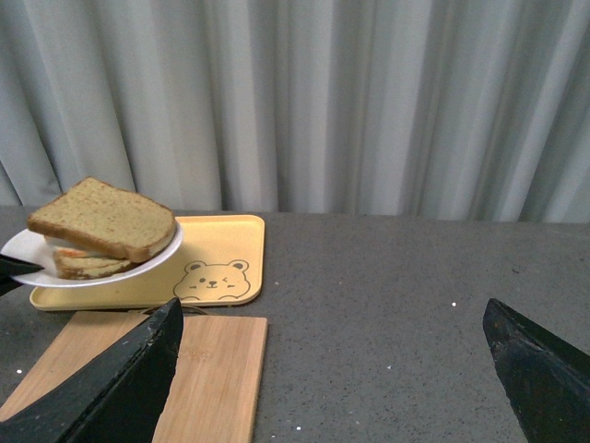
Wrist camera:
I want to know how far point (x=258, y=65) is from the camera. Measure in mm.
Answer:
589 mm
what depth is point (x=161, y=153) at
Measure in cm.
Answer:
66.0 cm
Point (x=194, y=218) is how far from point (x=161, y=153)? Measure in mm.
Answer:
131 mm
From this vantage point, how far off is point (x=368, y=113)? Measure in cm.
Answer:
65.0 cm
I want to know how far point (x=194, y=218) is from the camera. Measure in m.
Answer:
0.691 m
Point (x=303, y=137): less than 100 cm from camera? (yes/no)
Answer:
yes
